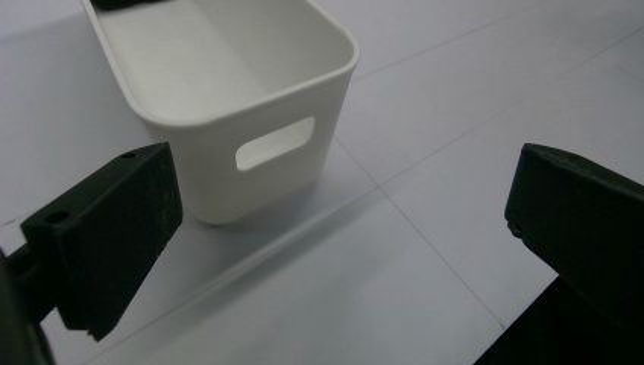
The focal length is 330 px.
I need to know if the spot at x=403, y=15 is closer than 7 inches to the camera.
No
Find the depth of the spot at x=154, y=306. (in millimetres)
Approximately 166 millimetres
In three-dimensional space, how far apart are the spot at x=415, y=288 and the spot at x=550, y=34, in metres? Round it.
Approximately 0.34 metres
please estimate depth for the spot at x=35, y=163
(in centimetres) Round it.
Approximately 20 centimetres
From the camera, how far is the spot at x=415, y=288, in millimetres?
Approximately 186 millimetres
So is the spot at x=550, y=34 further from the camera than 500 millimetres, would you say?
No
